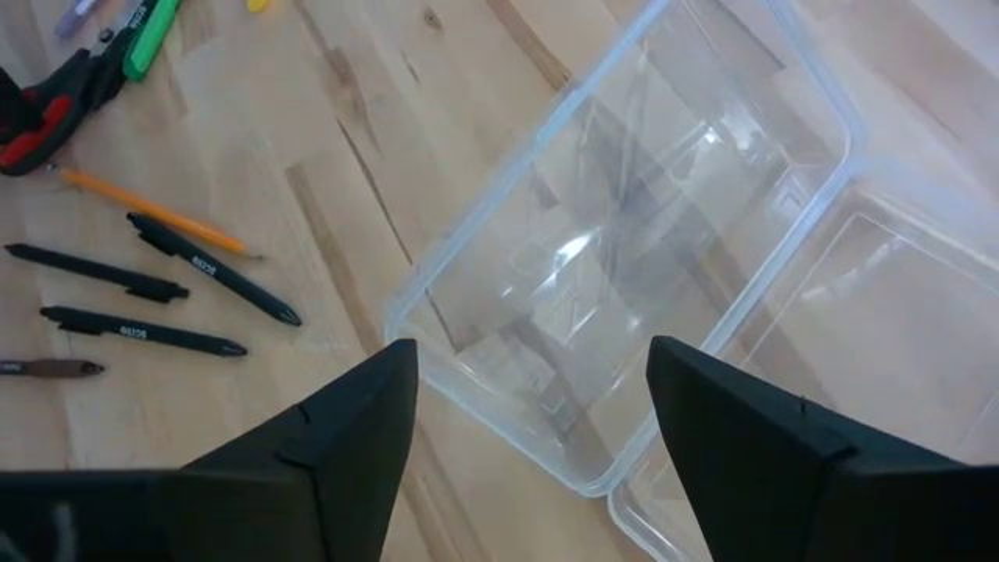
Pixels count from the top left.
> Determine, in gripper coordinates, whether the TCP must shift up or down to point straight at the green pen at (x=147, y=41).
Up.
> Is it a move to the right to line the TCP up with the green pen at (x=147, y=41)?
No.
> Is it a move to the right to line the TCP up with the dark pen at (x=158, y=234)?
No.
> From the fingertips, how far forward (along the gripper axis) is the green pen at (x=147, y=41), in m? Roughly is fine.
0.29 m.
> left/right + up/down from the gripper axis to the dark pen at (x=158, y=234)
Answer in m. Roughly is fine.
Left 0.22 m / down 0.03 m.
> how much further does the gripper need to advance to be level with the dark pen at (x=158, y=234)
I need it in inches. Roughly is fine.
8 in.
